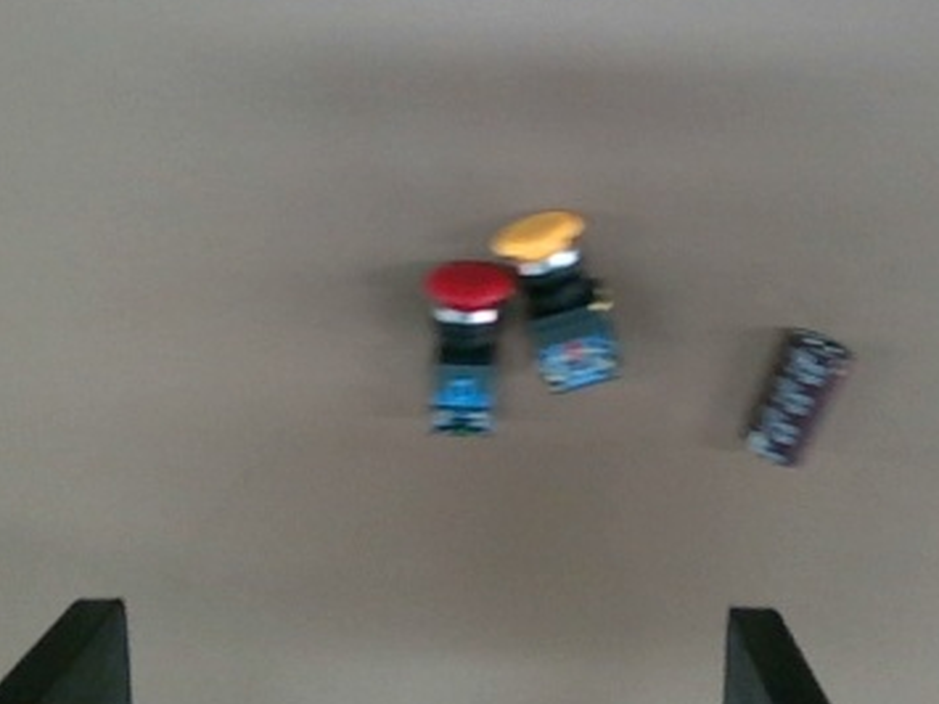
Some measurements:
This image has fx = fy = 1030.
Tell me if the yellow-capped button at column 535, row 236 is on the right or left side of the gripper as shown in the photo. Right.
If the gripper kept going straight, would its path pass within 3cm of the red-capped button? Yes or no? Yes.
